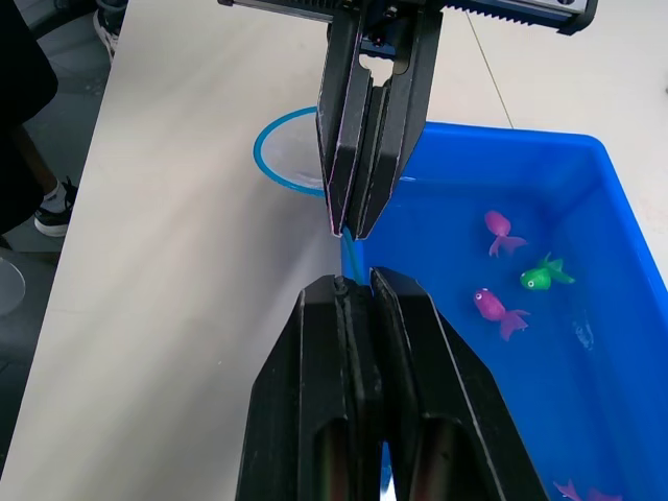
Measured from the camera, pixel (219, 118) is 0.357 m away.
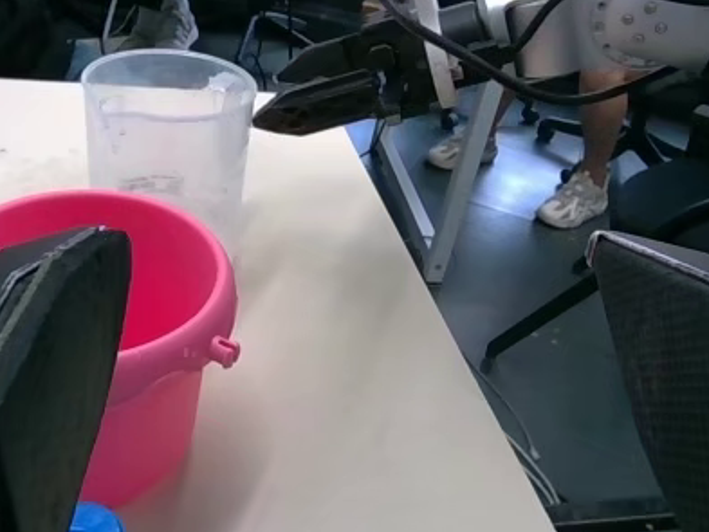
Measured from the camera, pixel (291, 422) is 0.322 m away.
